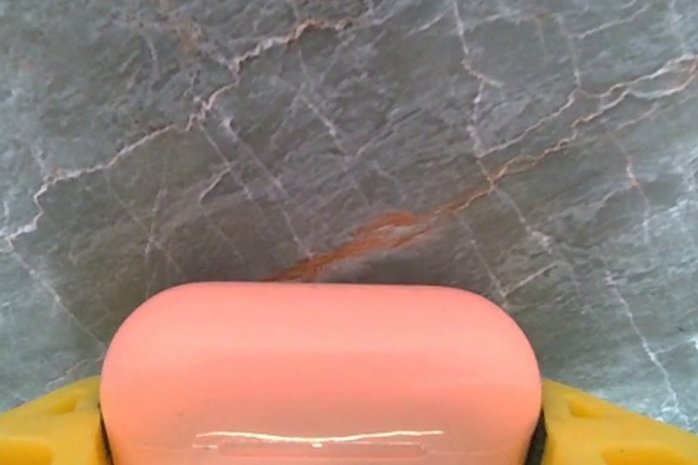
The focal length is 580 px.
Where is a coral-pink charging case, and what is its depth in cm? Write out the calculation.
Pixel: (283, 417)
Endpoints: (103, 418), (537, 418)
Span in the image = 537 - 103 = 434 px
Actual span ≈ 5.6 cm
Distance = focal length × actual span / span in the image = 580 × 5.6 / 434 = 7.5 cm
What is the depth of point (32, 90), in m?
0.08
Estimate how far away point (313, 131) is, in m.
0.08
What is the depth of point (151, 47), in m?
0.07
